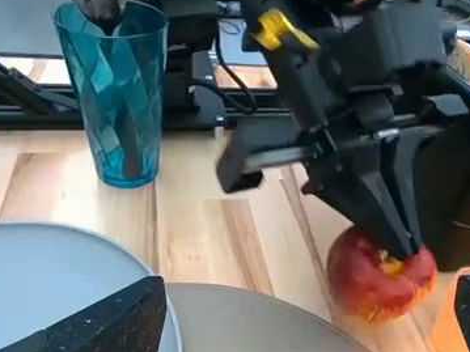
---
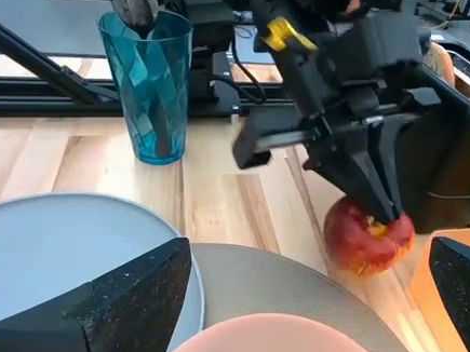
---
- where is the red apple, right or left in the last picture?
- right
